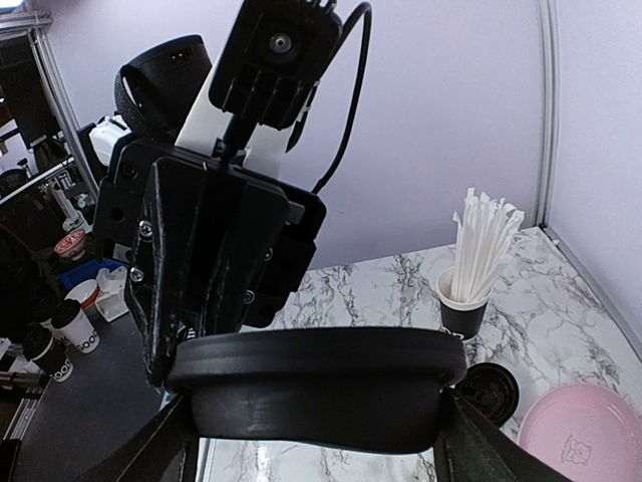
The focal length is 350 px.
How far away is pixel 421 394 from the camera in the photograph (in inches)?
2.86

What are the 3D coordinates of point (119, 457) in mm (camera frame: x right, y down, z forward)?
(-43, 49, 58)

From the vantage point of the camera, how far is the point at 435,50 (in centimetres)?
56.5

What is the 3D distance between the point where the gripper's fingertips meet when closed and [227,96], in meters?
0.111

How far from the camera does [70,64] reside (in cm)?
54.9

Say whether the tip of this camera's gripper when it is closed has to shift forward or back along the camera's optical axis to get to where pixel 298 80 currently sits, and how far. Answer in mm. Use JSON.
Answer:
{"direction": "forward", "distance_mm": 23}

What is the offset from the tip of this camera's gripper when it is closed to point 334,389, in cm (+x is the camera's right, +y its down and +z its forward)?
(0.3, -2.2, -2.9)

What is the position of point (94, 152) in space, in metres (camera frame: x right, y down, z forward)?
(-0.309, -0.123, 0.414)

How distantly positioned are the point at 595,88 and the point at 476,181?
13.41 inches

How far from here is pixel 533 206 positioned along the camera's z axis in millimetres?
748

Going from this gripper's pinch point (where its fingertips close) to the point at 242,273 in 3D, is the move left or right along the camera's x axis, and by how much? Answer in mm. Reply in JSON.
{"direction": "left", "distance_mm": 25}

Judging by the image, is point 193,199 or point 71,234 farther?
point 71,234

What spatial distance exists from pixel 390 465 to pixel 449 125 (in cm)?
62.0

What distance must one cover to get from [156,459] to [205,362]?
0.030 metres

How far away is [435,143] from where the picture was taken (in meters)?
0.669

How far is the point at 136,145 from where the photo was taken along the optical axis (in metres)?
0.120

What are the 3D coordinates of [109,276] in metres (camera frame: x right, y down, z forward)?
(-0.533, 0.099, 0.799)

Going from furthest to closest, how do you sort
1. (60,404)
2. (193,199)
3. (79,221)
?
(79,221)
(60,404)
(193,199)

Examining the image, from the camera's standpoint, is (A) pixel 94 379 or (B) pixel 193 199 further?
(A) pixel 94 379

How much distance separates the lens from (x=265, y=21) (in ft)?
0.331

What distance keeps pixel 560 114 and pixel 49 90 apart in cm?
111.0

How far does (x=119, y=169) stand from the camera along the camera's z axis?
0.406 ft

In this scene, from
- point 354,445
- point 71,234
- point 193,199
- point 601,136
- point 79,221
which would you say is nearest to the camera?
point 354,445

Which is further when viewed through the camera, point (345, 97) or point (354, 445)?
point (345, 97)

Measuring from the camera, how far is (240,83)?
115 millimetres

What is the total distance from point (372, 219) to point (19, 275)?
97.45 inches

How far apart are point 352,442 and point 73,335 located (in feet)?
2.717
